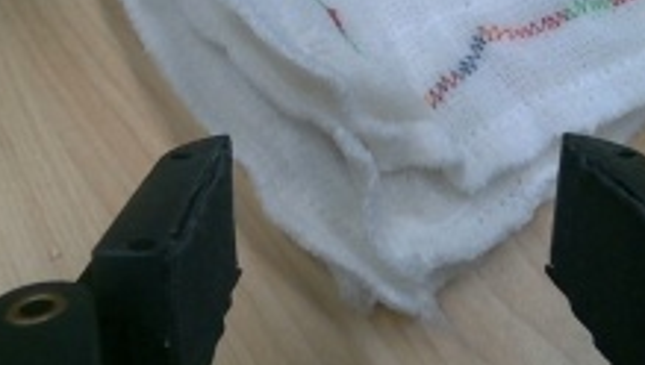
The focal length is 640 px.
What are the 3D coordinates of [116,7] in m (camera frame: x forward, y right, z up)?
(0.178, -0.058, 0.049)

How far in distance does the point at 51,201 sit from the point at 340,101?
0.240 feet

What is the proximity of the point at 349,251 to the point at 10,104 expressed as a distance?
0.094m

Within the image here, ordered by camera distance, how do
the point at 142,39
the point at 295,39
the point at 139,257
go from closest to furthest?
1. the point at 139,257
2. the point at 295,39
3. the point at 142,39

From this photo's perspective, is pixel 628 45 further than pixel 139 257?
Yes

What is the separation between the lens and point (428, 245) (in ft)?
0.478

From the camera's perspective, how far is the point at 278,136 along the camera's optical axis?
0.155 meters

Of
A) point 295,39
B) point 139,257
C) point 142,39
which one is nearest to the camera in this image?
point 139,257

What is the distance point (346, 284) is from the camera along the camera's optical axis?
0.150 meters

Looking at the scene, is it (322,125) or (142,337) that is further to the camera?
(322,125)

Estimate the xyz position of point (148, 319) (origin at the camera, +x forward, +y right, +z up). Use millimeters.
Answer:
(69, -18, -14)

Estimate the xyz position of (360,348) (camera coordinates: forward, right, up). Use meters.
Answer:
(0.150, 0.009, -0.038)

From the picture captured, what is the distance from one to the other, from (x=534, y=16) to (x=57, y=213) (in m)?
0.127

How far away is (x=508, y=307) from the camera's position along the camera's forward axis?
15.7 cm

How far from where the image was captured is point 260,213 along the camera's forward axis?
0.159 m

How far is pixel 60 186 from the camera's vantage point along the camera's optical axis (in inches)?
6.15

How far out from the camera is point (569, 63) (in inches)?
6.19

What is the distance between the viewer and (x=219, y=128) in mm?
160

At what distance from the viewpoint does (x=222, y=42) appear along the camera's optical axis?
6.00 inches

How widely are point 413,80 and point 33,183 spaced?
0.095 metres

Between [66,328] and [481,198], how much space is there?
109 mm

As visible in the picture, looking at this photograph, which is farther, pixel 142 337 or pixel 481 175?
pixel 481 175

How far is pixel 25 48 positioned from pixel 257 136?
6.9 cm
